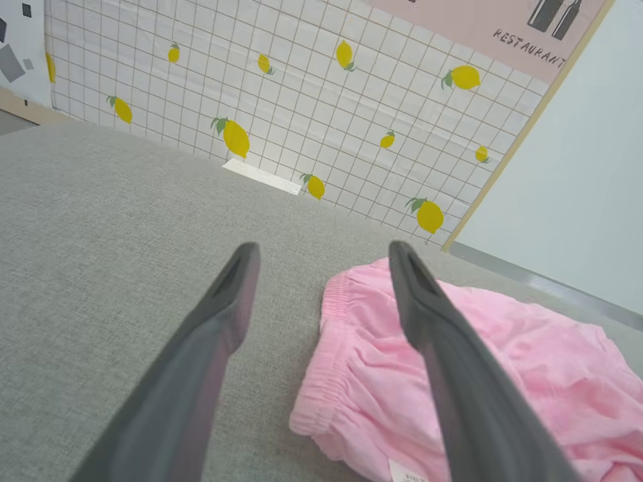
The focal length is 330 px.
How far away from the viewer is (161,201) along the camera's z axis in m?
0.312

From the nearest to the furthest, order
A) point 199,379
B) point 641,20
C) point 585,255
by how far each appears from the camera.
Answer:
point 199,379 → point 641,20 → point 585,255

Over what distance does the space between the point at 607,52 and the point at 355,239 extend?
90.2 centimetres

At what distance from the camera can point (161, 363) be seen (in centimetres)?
6.5

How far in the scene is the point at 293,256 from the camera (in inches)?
12.14

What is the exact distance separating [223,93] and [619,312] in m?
1.567

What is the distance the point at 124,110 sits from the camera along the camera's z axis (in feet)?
2.937

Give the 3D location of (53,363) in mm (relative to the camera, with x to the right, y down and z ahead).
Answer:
(-147, 67, 171)

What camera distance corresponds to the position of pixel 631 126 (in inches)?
33.90

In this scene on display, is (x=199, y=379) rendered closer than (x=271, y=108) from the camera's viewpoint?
Yes

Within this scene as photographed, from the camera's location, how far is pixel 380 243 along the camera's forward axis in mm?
399

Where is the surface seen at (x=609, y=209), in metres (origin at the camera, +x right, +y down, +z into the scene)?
(0.886, -0.098, 0.995)

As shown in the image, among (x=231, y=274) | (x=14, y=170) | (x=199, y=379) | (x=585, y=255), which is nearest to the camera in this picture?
(x=199, y=379)

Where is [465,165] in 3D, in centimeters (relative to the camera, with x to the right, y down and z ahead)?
(37.1, -19.7, 84.3)

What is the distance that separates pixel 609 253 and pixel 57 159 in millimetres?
1448

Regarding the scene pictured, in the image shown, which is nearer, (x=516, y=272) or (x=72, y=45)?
(x=72, y=45)

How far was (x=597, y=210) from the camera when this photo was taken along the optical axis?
100.2 cm

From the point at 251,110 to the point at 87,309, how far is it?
755mm

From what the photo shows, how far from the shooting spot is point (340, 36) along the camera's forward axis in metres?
0.724

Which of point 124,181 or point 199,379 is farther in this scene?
point 124,181

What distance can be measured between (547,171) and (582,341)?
0.837m

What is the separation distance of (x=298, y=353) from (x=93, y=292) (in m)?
0.145

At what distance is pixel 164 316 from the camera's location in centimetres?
21.4
